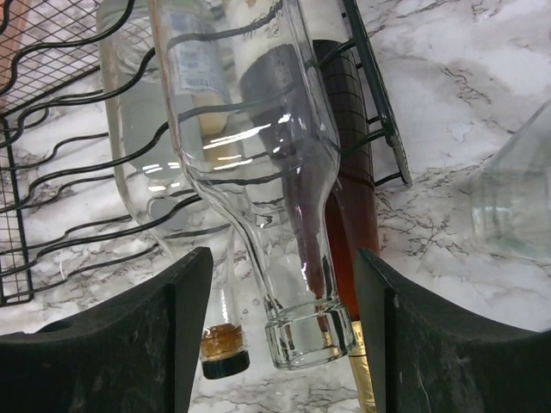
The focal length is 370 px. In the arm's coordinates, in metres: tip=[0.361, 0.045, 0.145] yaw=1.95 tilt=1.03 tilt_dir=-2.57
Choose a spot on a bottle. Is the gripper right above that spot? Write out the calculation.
Bottle: pixel (151, 182)
Spot straight below the gripper: (284, 256)
Error right in the image ≈ -0.103 m
Error up in the image ≈ 0.046 m
Image right, in the arm's axes = (cos(yaw), sin(yaw)) = (cos(1.95), sin(1.95)) = (-0.370, 0.929)
Image up, in the arm's axes = (-sin(yaw), cos(yaw)) = (-0.929, -0.370)
Move = error right × image right + error up × image up = -0.103 × (-0.370, 0.929) + 0.046 × (-0.929, -0.370) = (-0.005, -0.113) m
New position = tip + move = (0.361, 0.045) + (-0.005, -0.113) = (0.356, -0.068) m
Distance to move = √((-0.005)² + (-0.113)²) = 0.113 m
Lined up (within 0.02 m)? 0.113 ≥ 0.02, so no
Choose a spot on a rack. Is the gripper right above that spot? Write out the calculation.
Rack: pixel (12, 46)
Spot straight below the gripper: (284, 256)
Error right in the image ≈ -0.340 m
Error up in the image ≈ 0.218 m
Image right, in the arm's axes = (cos(yaw), sin(yaw)) = (cos(1.95), sin(1.95)) = (-0.370, 0.929)
Image up, in the arm's axes = (-sin(yaw), cos(yaw)) = (-0.929, -0.370)
Move = error right × image right + error up × image up = -0.340 × (-0.370, 0.929) + 0.218 × (-0.929, -0.370) = (-0.077, -0.397) m
New position = tip + move = (0.361, 0.045) + (-0.077, -0.397) = (0.284, -0.352) m
Distance to move = √((-0.077)² + (-0.397)²) = 0.404 m
Lined up (within 0.02 m)? 0.404 ≥ 0.02, so no
